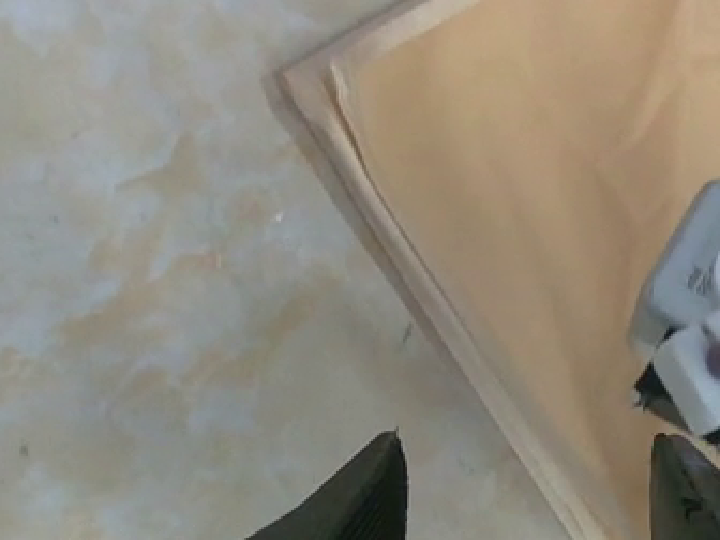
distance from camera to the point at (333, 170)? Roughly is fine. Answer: 32 centimeters.
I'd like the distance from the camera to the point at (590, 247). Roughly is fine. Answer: 36 centimeters.
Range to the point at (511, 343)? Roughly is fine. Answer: 34 centimeters.
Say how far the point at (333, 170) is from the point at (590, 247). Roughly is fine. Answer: 11 centimeters.
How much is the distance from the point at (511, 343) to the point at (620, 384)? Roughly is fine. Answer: 5 centimeters.
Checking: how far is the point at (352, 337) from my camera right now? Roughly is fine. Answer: 31 centimeters.
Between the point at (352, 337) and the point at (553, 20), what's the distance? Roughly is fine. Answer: 15 centimeters.
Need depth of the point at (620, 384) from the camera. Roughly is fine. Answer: 36 centimeters.
